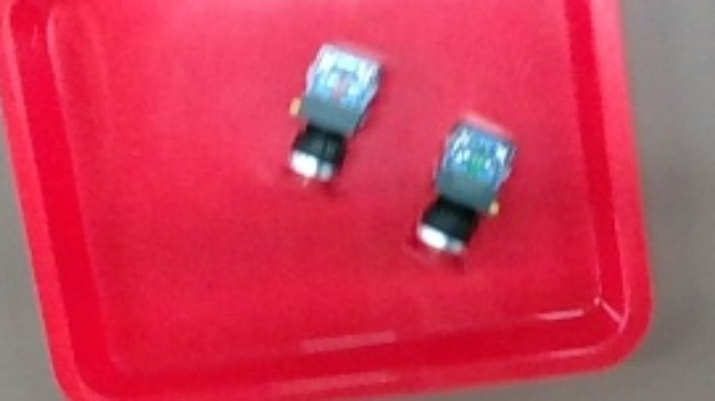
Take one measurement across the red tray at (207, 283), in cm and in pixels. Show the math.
Actual size ~ 33.1 cm
Edge pixels: (21, 204), (629, 113)
Size in pixels = sqrt((629 - 21)**2 + (204 - 113)**2) = 615 px
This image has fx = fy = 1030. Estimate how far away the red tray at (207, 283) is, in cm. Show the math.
Depth = focal length * actual size / size in pixels = 1030 * 33.1 / 615 = 55.4 cm
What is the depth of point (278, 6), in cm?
56.2
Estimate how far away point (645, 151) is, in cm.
56.2
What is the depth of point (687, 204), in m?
0.56
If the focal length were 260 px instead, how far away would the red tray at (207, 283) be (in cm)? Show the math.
Depth = focal length * actual size / size in pixels = 260 * 33.1 / 615 = 14.0 cm
